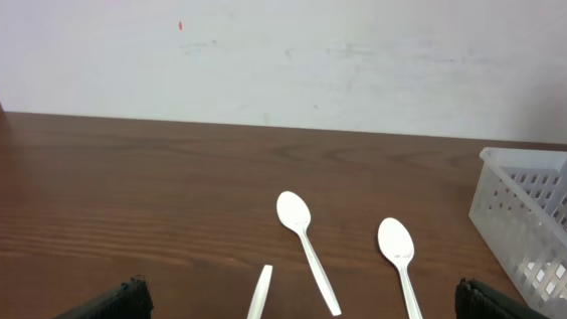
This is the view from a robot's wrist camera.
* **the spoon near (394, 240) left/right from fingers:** right by 10.3 centimetres
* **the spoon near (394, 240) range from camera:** 35.5 centimetres
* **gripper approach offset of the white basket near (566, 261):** 12.6 centimetres
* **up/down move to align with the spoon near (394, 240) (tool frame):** down by 14.1 centimetres
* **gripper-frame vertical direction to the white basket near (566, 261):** down
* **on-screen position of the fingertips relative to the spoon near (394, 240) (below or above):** below
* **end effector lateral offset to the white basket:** right by 20.5 centimetres
